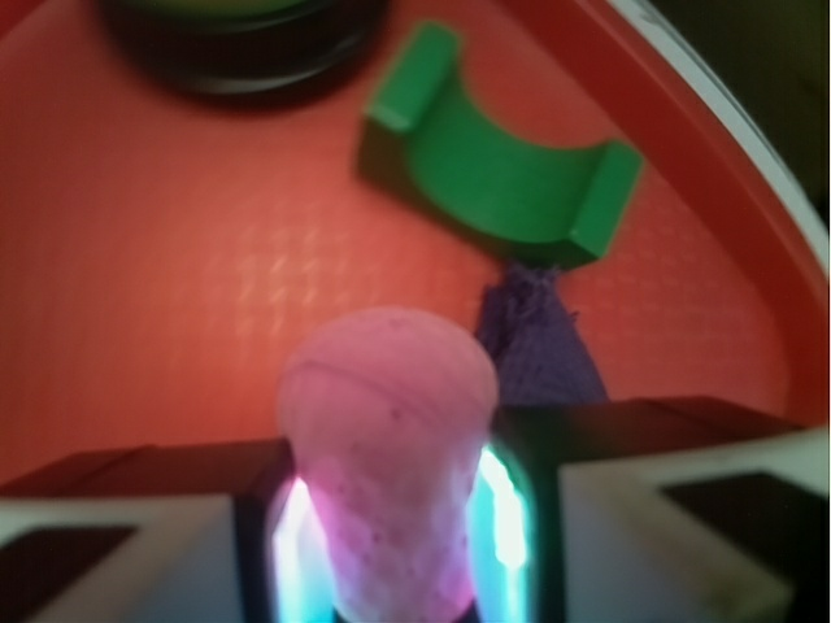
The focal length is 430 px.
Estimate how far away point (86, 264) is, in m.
0.108
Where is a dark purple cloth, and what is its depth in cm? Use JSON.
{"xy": [526, 330], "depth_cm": 10.4}
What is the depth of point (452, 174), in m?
0.108
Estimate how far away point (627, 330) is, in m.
0.127
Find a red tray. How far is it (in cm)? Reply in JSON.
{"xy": [183, 236], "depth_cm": 11.2}
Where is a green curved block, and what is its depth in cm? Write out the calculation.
Location: (540, 204)
Edge pixels: (381, 87), (613, 234)
Size in pixels = √((613 − 381)² + (234 − 87)²) = 275 px
Real size ≈ 6.1 cm
Depth = focal length × real size ÷ size in pixels = 430 × 6.1 ÷ 275 = 9.5 cm
